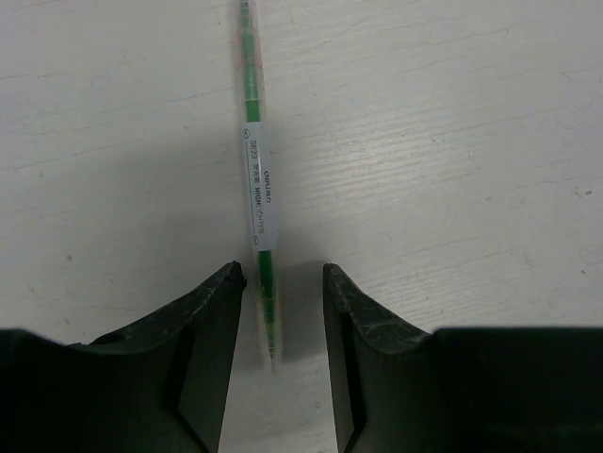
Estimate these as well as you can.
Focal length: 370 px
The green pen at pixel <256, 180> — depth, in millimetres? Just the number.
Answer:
143
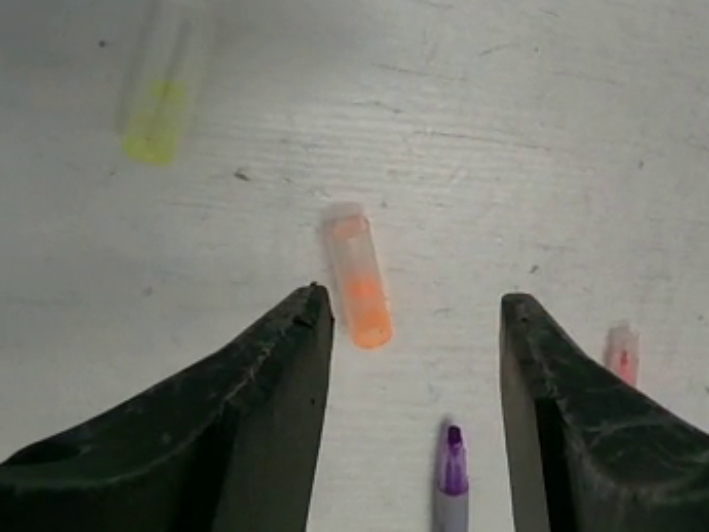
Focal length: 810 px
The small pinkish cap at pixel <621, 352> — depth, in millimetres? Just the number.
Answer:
268
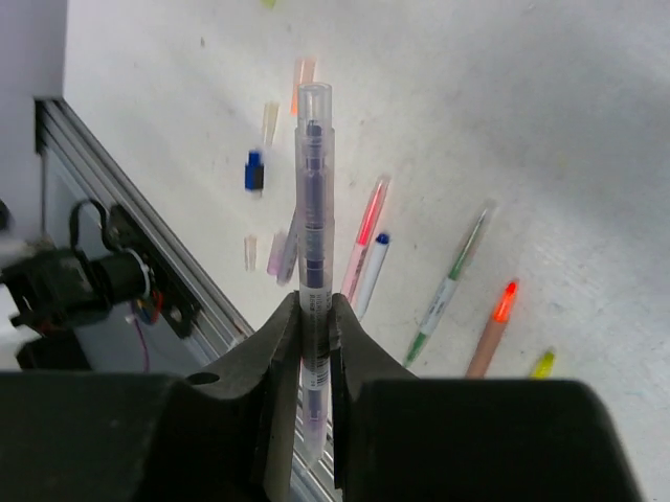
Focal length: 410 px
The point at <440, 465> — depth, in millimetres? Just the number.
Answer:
31
